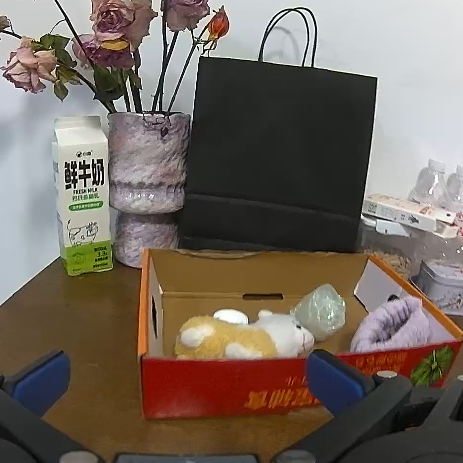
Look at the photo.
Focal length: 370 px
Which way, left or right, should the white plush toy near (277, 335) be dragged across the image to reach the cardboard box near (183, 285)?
left
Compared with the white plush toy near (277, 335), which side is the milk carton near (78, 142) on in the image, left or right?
left
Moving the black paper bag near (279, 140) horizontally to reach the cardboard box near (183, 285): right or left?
left
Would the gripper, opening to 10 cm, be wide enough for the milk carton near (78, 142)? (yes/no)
yes
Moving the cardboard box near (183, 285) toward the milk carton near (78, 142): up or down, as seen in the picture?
up
